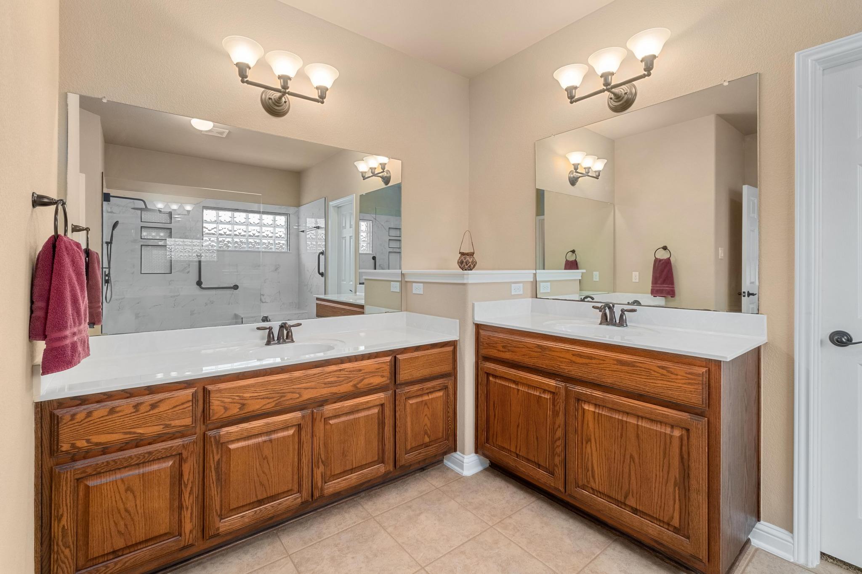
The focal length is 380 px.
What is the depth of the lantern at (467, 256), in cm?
276.0
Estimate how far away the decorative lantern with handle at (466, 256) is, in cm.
276.0
